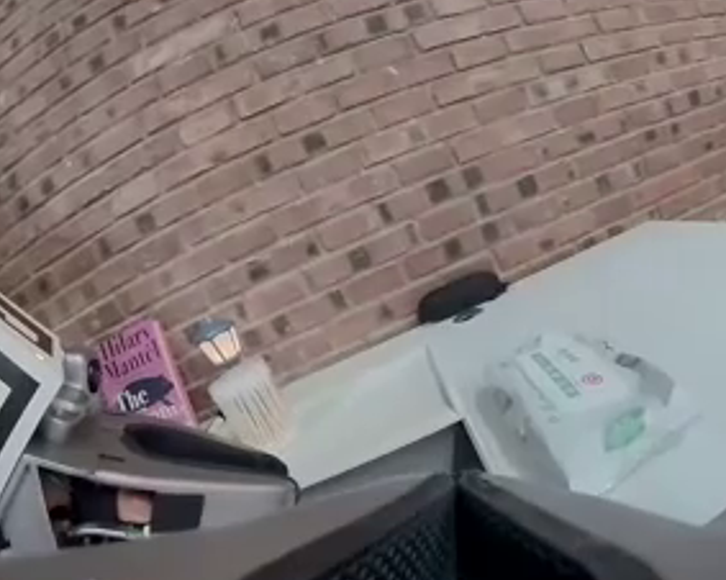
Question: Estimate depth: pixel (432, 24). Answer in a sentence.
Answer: In camera coordinates, pixel (432, 24) has a depth of 671 mm.

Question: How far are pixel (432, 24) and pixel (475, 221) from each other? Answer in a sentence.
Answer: In the real scene, pixel (432, 24) and pixel (475, 221) are separated by 410 mm, point to point.

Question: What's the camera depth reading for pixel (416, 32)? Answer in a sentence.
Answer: Along the camera's viewing axis, pixel (416, 32) is 675 mm out.

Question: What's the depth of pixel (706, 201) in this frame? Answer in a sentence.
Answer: Pixel (706, 201) sits 716 mm from the camera.

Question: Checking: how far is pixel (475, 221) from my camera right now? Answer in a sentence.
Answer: The estimated depth of pixel (475, 221) from the camera is 734 mm.

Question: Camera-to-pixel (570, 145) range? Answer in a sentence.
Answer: Pixel (570, 145) has a depth from the camera of 705 mm.

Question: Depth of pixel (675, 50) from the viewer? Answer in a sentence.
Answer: The camera sees pixel (675, 50) at a depth of 657 mm.

